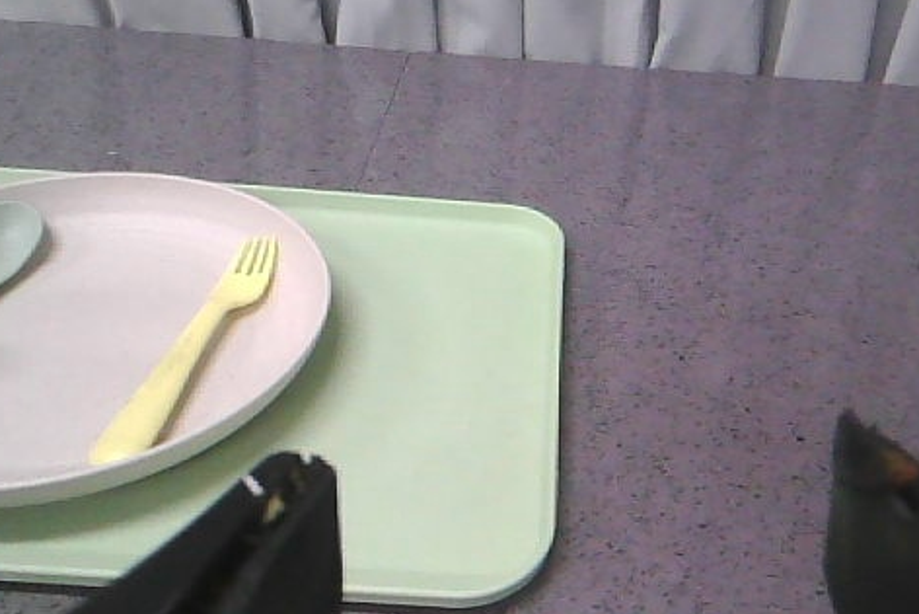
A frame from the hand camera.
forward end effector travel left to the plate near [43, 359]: 289 millimeters
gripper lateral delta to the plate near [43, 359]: 236 millimeters to the left
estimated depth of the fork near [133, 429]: 389 millimeters
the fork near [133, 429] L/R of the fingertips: left
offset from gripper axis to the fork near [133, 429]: 176 millimeters to the left; 133 millimeters down
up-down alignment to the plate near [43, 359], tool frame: 127 millimeters down
